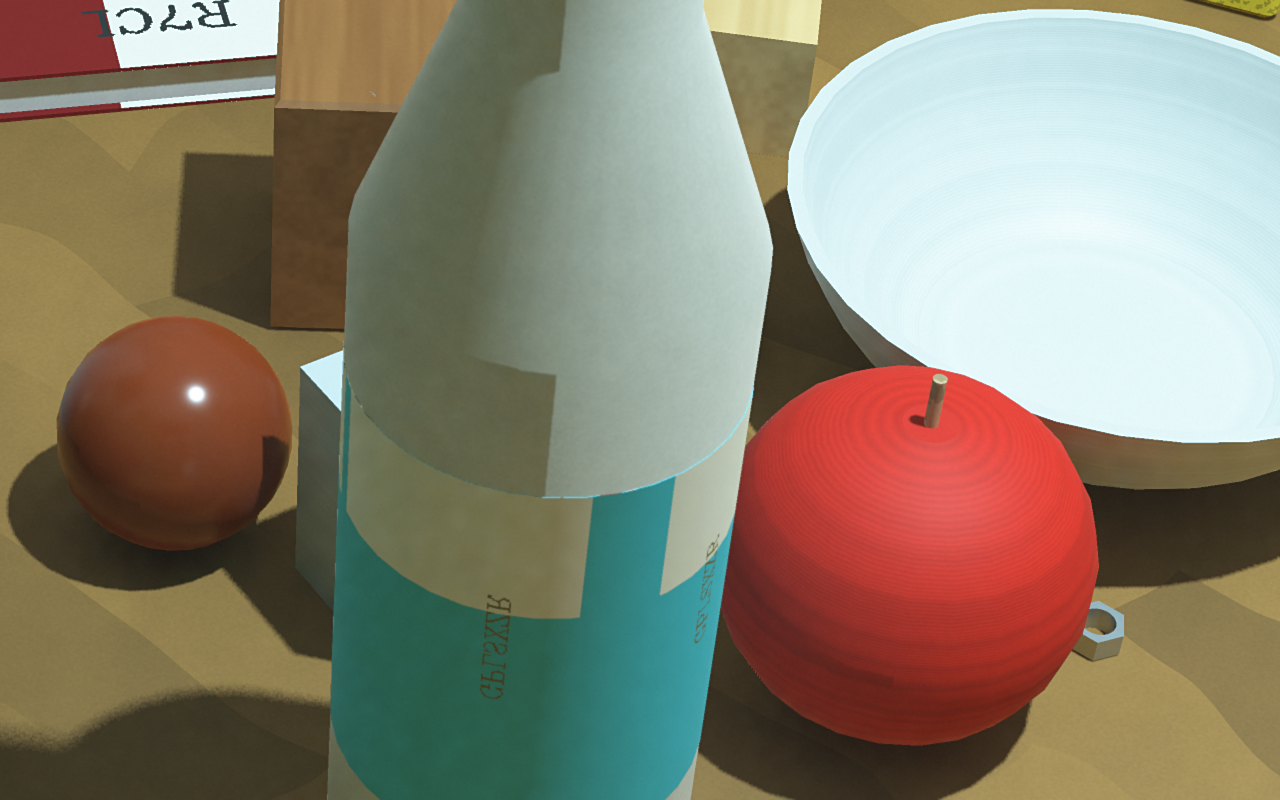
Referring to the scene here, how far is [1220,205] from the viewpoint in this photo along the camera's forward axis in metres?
0.671

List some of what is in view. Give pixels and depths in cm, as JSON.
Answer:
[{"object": "bowl", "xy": [1064, 229], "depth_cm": 67.4}, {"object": "nut", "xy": [1107, 625], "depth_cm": 59.1}]

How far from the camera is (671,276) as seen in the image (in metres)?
0.424

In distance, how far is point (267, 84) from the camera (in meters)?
0.693

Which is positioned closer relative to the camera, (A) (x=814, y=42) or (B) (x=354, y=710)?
(B) (x=354, y=710)

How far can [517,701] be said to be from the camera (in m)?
0.467

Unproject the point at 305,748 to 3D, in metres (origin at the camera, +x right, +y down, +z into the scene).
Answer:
(-0.059, 0.061, 0.553)

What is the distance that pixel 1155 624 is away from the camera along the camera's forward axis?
59.6 cm

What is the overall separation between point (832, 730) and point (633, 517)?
119mm

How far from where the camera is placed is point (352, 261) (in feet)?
1.444

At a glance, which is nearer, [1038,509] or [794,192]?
[1038,509]

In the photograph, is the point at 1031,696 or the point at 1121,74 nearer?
the point at 1031,696

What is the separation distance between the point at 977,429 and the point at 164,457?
0.468ft

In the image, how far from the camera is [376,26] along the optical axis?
620 mm

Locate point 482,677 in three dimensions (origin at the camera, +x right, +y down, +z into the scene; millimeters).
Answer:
(-23, 41, 464)

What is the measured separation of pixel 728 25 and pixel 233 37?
10.8 cm

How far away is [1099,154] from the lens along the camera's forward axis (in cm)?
67.7

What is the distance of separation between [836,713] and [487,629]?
0.103 metres
